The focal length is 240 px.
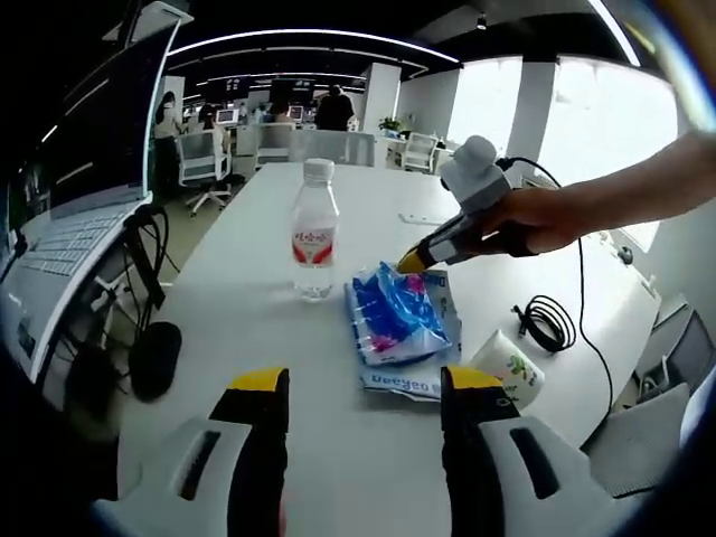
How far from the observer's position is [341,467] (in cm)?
14.6

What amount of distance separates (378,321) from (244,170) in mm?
3899

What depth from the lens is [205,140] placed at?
1682 millimetres

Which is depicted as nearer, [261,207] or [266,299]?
[266,299]

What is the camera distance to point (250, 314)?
0.880 feet

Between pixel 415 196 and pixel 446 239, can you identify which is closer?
pixel 446 239

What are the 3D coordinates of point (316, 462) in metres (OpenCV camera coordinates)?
(-0.042, 0.165, 0.146)

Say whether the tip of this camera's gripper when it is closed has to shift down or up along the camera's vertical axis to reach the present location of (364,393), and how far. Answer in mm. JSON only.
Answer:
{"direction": "down", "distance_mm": 74}

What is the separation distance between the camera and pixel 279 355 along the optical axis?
9.10 inches

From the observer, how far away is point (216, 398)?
0.560 feet

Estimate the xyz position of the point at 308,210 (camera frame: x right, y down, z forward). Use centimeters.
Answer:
(-5.9, -5.8, 23.4)

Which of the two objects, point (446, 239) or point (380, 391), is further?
point (446, 239)

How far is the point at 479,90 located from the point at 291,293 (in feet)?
15.202

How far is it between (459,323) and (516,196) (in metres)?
0.172

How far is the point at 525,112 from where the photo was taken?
211.0 cm

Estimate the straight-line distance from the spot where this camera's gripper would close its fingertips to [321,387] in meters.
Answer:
0.116

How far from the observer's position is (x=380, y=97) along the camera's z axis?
15.413 feet

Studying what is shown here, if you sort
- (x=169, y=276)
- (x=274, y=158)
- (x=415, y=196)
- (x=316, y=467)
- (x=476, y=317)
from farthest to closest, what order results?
(x=274, y=158)
(x=169, y=276)
(x=415, y=196)
(x=476, y=317)
(x=316, y=467)

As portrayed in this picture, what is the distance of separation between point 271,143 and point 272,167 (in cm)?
151.2

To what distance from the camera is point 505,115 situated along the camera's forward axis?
257.4 cm

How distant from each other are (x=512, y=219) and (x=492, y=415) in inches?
8.37

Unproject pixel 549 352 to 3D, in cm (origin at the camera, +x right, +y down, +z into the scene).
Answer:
(28.6, 13.3, 26.6)

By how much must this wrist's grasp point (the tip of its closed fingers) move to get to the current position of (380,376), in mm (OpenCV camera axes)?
(18, 55, 87)

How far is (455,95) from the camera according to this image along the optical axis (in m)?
3.560

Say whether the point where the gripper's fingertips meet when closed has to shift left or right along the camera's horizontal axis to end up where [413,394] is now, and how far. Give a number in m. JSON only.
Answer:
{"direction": "right", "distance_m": 0.047}

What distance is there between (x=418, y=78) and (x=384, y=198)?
6.469 meters

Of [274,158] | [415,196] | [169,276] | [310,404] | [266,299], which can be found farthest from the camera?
[274,158]
